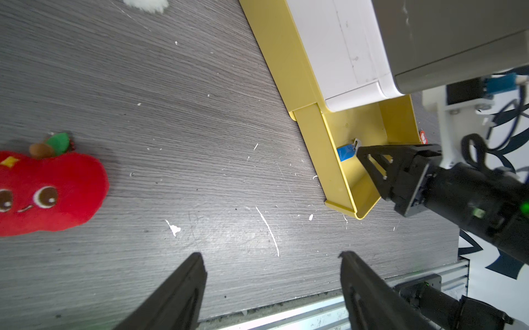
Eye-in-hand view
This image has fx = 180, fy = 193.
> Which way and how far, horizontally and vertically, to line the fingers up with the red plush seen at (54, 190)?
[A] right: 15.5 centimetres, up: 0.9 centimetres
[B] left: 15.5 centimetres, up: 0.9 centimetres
B
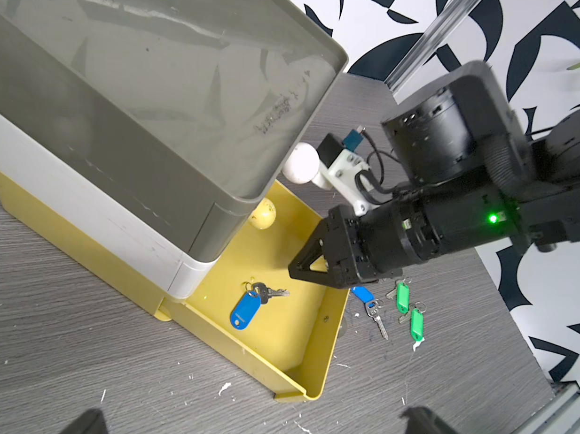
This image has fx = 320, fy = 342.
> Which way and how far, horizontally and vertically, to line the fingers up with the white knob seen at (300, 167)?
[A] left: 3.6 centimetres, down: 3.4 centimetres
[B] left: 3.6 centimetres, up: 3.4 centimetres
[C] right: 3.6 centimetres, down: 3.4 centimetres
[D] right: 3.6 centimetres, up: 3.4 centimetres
D
